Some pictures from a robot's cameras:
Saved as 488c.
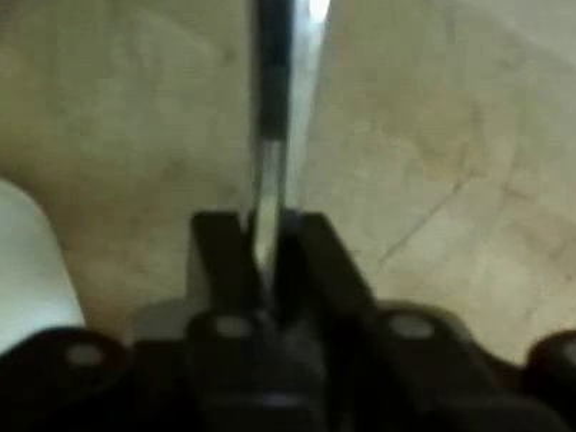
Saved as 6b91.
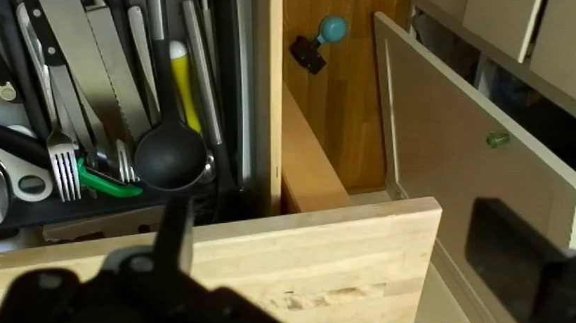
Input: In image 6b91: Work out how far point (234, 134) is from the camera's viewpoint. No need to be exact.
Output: 58 centimetres
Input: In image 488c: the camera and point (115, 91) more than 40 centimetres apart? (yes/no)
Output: no
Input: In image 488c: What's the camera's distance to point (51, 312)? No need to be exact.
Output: 18 centimetres
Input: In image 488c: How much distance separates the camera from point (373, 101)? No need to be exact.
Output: 17 centimetres
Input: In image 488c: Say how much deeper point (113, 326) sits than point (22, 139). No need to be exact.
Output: 3 centimetres
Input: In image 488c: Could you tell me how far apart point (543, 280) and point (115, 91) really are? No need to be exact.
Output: 9 centimetres
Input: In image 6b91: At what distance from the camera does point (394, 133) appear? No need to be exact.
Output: 148 centimetres
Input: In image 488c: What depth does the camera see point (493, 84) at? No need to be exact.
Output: 17 centimetres
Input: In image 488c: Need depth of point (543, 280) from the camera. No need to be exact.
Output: 20 centimetres
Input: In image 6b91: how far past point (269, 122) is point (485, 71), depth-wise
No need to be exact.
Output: 63 centimetres
